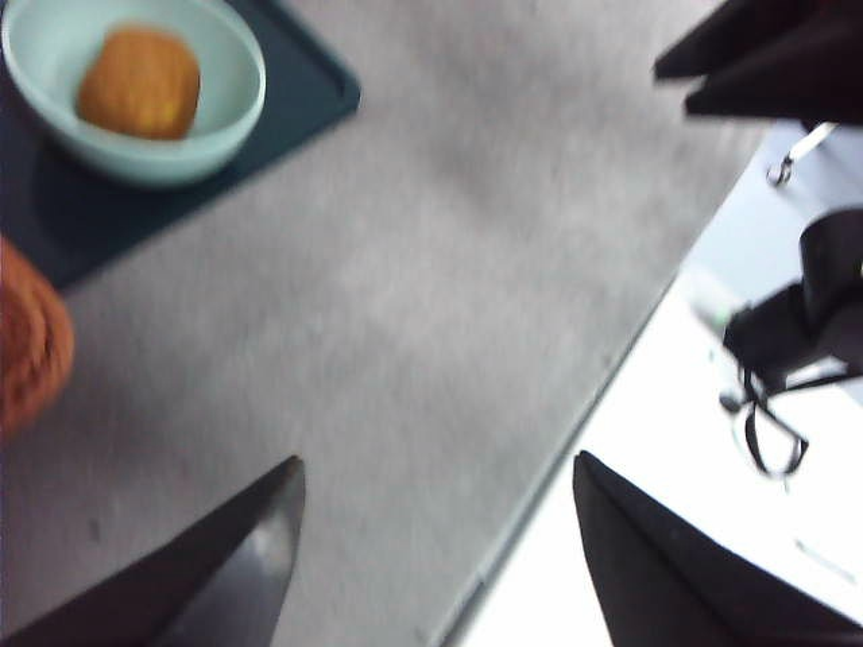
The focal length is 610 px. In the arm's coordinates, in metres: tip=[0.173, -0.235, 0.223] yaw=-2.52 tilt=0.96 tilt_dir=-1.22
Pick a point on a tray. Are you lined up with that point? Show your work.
Tray: pixel (291, 86)
Spot straight below the gripper: (288, 605)
Error right in the image ≈ -0.043 m
Error up in the image ≈ 0.319 m
Image right, in the arm's axes = (cos(yaw), sin(yaw)) = (cos(-2.52), sin(-2.52)) = (-0.813, -0.582)
Image up, in the arm's axes = (-sin(yaw), cos(yaw)) = (0.582, -0.813)
Move = error right · image right + error up · image up = -0.043 · (-0.813, -0.582) + 0.319 · (0.582, -0.813) = (0.221, -0.234) m
New position = tip + move = (0.173, -0.235) + (0.221, -0.234) = (0.394, -0.469) m
Distance to move = √(0.221² + (-0.234)²) = 0.322 m
Lined up (within 0.02 m)? 0.322 ≥ 0.02, so no
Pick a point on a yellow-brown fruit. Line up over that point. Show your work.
Yellow-brown fruit: pixel (140, 84)
Spot straight below the gripper: (288, 605)
Error right in the image ≈ -0.117 m
Error up in the image ≈ 0.232 m
Image right, in the arm's axes = (cos(yaw), sin(yaw)) = (cos(-2.52), sin(-2.52)) = (-0.813, -0.582)
Image up, in the arm's axes = (-sin(yaw), cos(yaw)) = (0.582, -0.813)
Move = error right · image right + error up · image up = -0.117 · (-0.813, -0.582) + 0.232 · (0.582, -0.813) = (0.230, -0.121) m
New position = tip + move = (0.173, -0.235) + (0.230, -0.121) = (0.403, -0.356) m
Distance to move = √(0.230² + (-0.121)²) = 0.260 m
Lined up before the move (within 0.02 m)? 0.260 ≥ 0.02, so no
